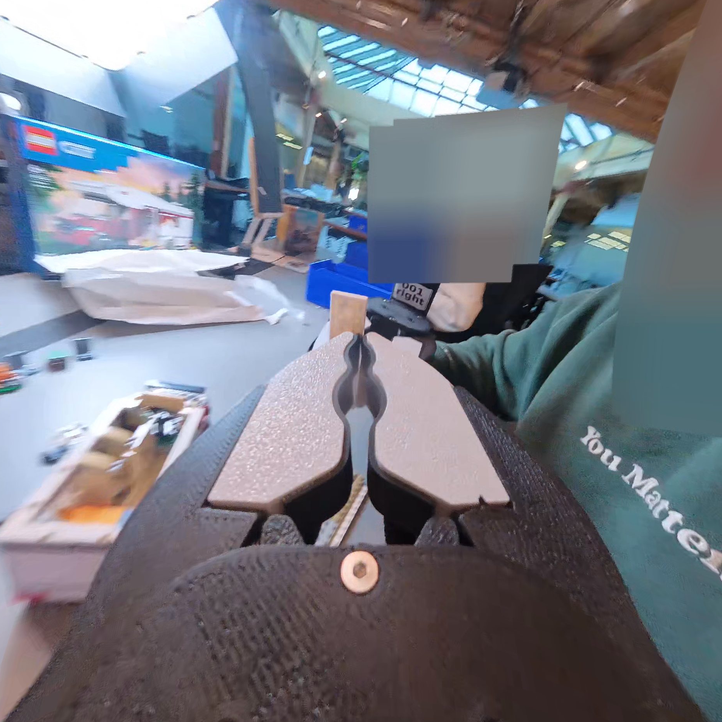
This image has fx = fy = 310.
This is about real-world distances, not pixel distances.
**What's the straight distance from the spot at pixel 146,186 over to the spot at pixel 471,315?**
approx. 104.6 centimetres

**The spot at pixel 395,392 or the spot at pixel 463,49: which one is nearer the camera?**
the spot at pixel 395,392

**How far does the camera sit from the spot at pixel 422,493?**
approx. 6.6 centimetres

